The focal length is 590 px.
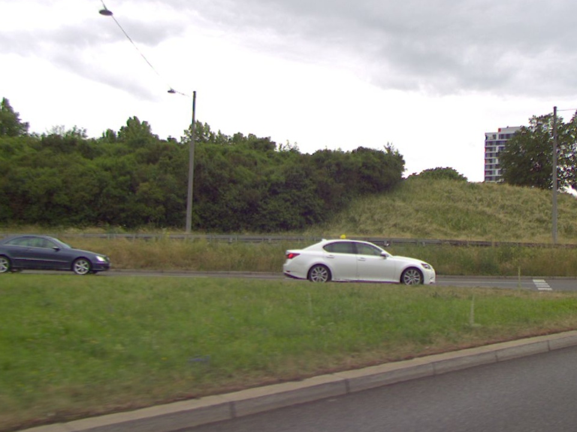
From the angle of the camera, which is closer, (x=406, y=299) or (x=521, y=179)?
(x=406, y=299)

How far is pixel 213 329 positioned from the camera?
7850mm

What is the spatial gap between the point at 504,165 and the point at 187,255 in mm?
52385

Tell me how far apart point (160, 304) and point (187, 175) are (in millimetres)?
35940

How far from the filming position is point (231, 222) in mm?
45514

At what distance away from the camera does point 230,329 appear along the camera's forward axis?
7.86 metres

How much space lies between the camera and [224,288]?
1279cm

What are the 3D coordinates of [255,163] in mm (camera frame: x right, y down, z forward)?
(-2937, -4550, 53981)

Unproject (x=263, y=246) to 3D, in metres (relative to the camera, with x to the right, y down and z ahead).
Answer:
(-1.20, 1.46, 29.04)

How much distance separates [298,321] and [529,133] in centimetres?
6403

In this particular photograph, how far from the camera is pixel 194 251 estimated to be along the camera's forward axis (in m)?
28.3

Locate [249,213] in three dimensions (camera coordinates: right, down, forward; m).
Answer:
(-2.99, -0.19, 46.04)

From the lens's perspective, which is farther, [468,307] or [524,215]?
[524,215]

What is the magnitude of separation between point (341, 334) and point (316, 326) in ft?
1.33

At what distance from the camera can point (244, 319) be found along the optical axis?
28.5 ft

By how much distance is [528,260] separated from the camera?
2771 centimetres

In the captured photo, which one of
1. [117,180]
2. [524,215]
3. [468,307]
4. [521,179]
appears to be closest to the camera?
[468,307]

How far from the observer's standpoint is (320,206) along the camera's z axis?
157 feet

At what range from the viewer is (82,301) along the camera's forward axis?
10.1 m

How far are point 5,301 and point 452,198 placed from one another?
4821cm

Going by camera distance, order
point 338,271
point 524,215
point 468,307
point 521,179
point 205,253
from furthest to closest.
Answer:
point 521,179 > point 524,215 > point 205,253 > point 338,271 > point 468,307

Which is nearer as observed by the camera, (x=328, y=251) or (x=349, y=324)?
(x=349, y=324)

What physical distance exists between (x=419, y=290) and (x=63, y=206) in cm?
3719
